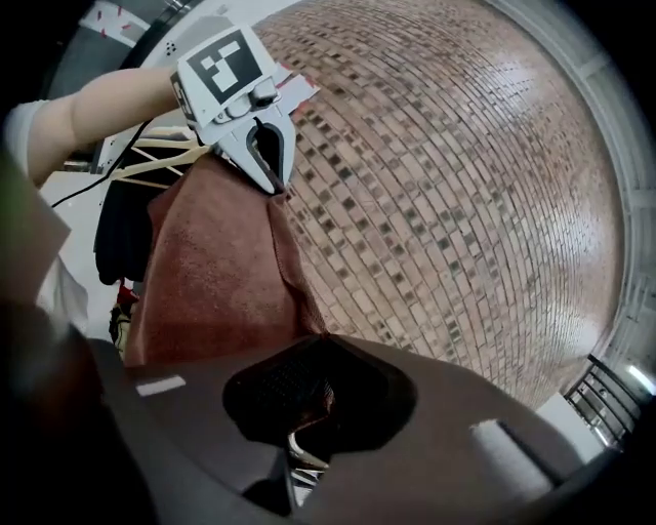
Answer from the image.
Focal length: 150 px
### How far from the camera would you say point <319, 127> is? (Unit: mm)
566 mm

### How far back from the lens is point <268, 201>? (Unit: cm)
19.9 cm

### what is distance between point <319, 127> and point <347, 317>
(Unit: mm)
876 mm

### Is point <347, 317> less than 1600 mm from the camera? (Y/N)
Y

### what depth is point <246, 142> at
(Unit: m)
0.138 m

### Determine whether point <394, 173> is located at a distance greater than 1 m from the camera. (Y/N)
N

